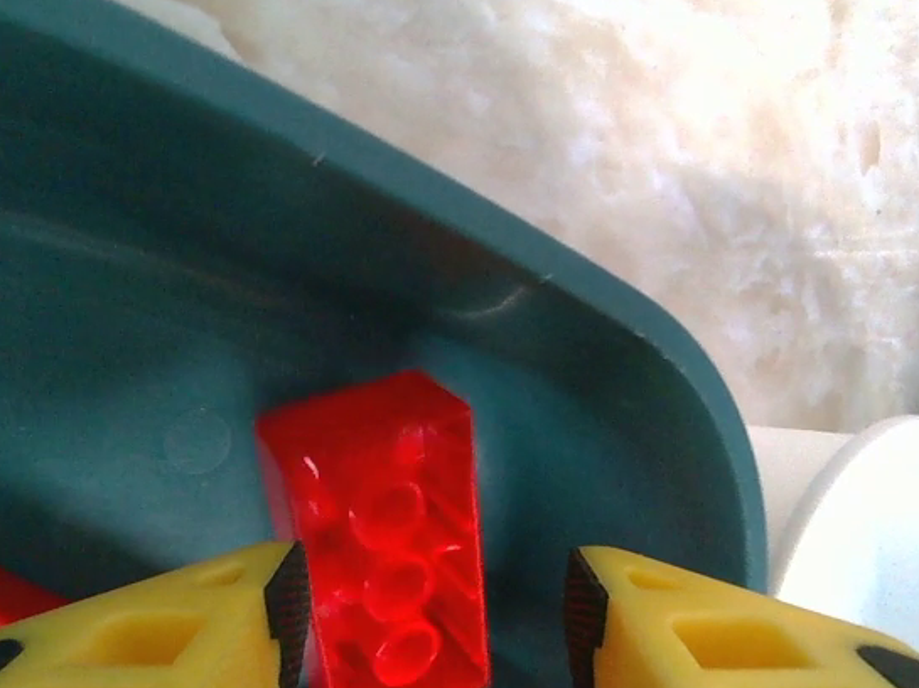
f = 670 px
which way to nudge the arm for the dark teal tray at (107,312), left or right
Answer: left
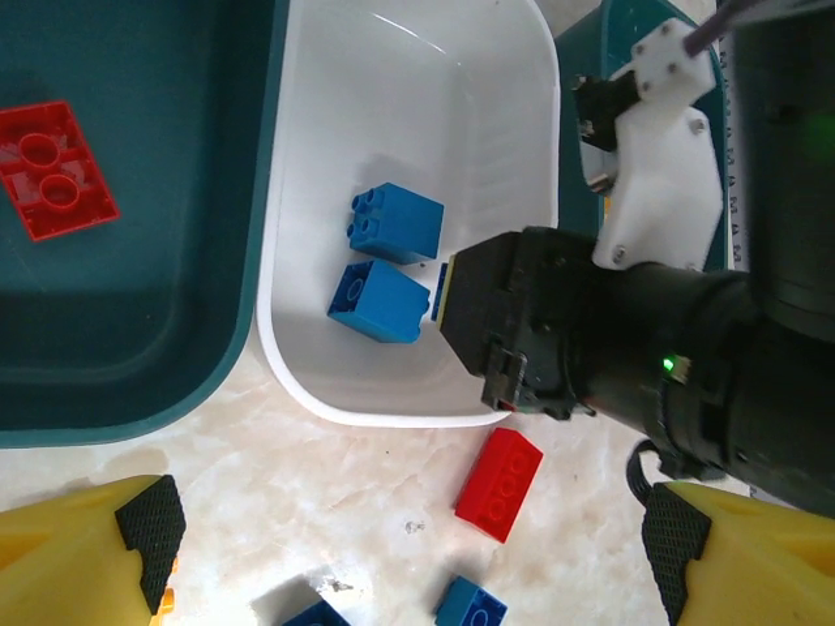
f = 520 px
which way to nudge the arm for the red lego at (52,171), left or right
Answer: left
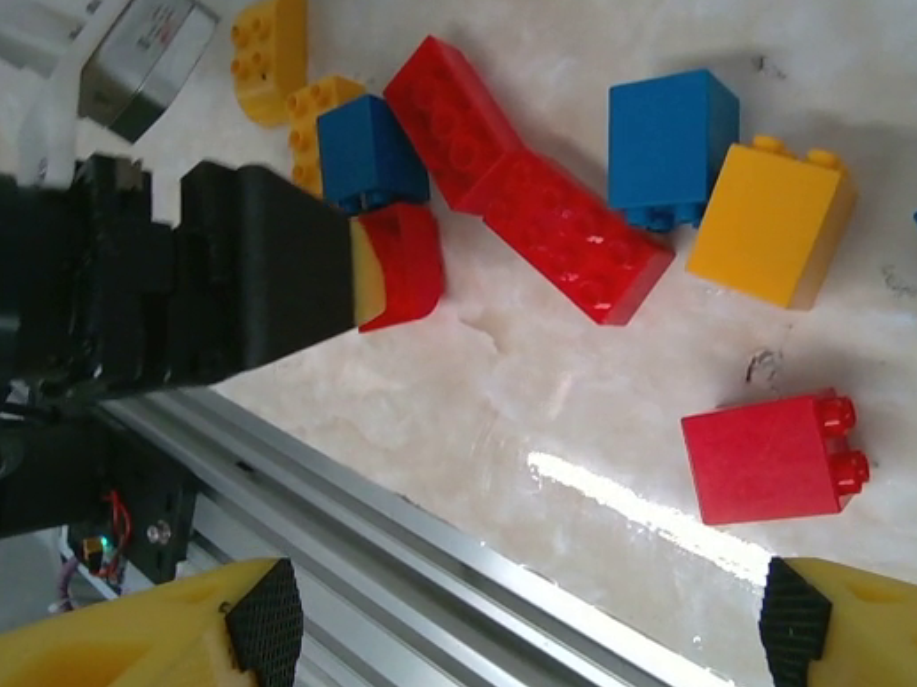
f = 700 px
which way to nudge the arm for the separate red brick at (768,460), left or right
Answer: right
